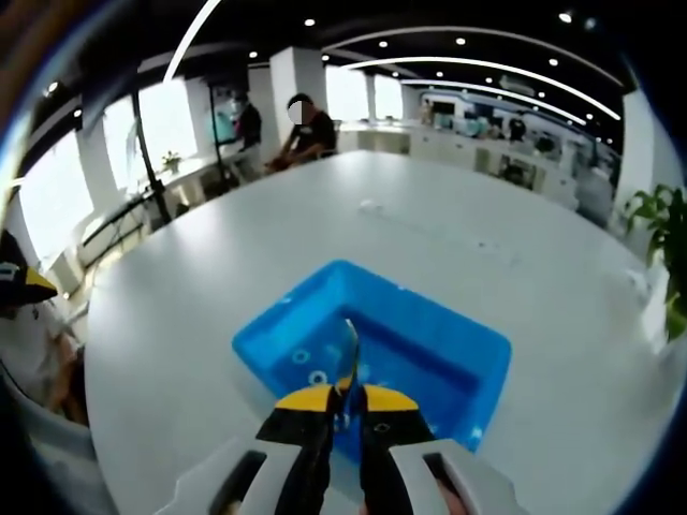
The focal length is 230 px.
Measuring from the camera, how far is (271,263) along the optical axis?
0.31m

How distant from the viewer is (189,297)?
25.9 centimetres

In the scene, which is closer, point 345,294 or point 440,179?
point 345,294

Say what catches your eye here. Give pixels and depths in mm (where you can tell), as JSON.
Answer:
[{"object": "tweezers", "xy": [351, 364]}, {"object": "blue container", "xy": [284, 309], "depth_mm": 181}]

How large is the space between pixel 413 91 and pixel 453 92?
96.7 cm

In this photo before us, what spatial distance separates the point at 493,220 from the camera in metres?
0.38

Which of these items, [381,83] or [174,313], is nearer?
[174,313]

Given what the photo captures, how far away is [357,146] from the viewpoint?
2413 mm

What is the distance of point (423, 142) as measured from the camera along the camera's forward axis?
1936 mm

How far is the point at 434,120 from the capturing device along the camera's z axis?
10.870 ft

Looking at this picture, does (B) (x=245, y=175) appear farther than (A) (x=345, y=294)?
Yes

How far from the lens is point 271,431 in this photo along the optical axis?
0.06 meters

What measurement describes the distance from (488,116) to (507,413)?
5.14 meters

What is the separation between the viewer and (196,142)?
2363 mm

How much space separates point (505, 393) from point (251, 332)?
0.22 metres

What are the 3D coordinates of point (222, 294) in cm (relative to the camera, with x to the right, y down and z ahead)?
(-15.9, 2.7, 26.2)

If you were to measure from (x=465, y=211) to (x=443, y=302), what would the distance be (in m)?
0.27

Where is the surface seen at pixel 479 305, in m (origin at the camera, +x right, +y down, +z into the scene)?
(0.150, 0.036, 0.224)
